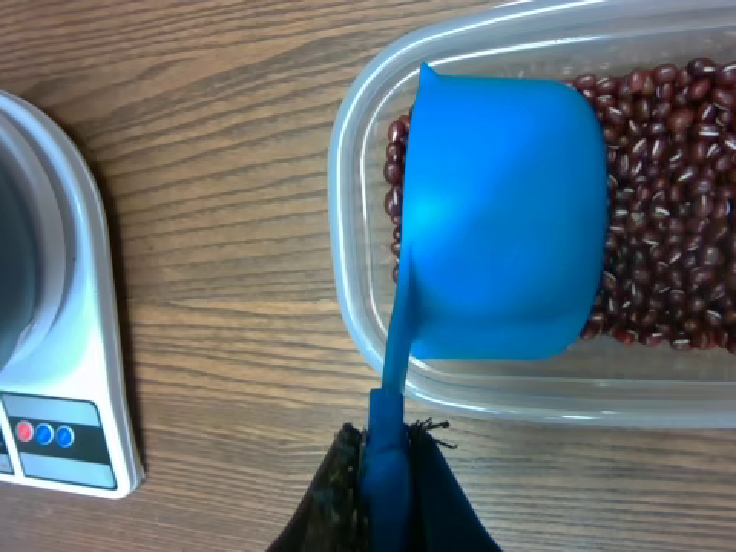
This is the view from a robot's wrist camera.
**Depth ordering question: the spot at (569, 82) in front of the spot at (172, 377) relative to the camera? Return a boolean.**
True

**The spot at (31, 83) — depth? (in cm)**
27.5cm

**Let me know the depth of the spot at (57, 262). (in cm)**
24.2cm

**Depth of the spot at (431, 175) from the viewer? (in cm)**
12.0cm

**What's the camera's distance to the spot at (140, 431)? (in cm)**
28.8cm

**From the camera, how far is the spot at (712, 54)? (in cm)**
13.7cm

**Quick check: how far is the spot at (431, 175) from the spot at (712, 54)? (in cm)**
9.5cm

